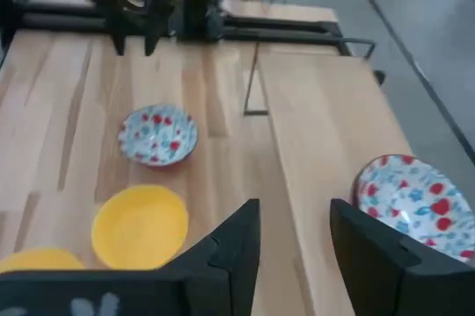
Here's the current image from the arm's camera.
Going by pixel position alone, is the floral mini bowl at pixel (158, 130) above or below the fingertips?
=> above
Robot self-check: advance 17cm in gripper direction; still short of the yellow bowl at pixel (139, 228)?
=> yes
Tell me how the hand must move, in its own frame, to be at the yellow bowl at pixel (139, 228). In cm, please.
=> left 19.6cm, down 18.3cm, forward 25.5cm
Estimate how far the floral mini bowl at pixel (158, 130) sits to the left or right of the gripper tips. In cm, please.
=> left 19.7cm
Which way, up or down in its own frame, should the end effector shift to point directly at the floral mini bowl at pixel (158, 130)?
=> down
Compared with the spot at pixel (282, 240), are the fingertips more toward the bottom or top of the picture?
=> top
